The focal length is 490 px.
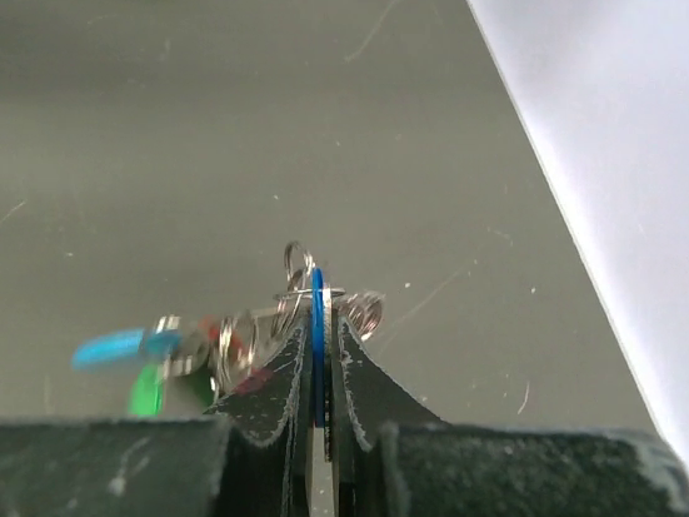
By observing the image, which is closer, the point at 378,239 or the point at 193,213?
the point at 193,213

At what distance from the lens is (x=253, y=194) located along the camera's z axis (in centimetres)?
45.8

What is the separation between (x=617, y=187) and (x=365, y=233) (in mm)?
368

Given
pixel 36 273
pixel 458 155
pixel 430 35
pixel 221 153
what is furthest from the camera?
pixel 430 35

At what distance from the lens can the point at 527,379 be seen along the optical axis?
1.773 feet

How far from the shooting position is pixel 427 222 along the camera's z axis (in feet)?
1.81

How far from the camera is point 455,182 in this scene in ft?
1.97

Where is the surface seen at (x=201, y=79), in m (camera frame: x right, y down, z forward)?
(-0.140, -0.175, 0.476)

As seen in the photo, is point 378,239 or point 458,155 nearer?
point 378,239

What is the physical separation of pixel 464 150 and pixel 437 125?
0.05 m

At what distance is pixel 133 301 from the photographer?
0.38 meters

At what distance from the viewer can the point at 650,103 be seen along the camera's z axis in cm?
59.5

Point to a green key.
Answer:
[146, 392]

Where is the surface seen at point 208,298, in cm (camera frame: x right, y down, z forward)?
(-11.3, 3.3, 40.3)

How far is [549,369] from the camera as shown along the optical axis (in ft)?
1.85

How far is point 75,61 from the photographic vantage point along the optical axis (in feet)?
1.38

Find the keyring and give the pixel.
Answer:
(299, 262)

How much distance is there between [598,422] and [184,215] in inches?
20.22

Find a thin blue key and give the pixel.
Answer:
[316, 292]

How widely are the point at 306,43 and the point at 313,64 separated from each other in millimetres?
29
